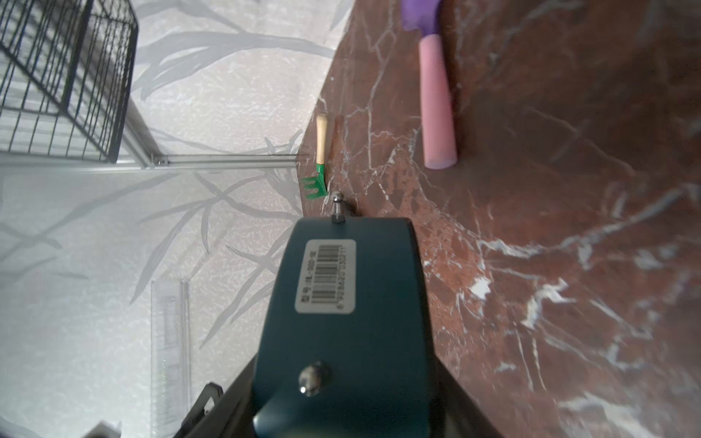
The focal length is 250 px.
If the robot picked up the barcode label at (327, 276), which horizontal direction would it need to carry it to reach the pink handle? right
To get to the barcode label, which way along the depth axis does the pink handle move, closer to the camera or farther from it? closer
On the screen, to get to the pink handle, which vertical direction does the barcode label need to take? up
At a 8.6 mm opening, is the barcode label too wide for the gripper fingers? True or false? true
